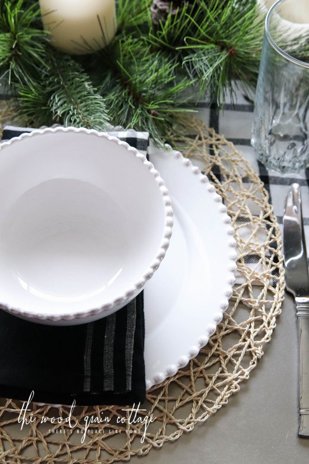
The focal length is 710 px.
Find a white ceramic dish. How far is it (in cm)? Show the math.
Pixel: (188, 271)
Opposite edges: (171, 374), (197, 167)
Apparent span = sqrt((197 - 171)^2 + (374 - 167)^2) = 209 px
Actual span ≈ 20.5 cm
Depth = focal length * actual span / apparent span = 710 * 20.5 / 209 = 69.6 cm
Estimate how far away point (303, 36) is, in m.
0.770
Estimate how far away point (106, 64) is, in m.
0.822
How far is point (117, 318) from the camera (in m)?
0.658
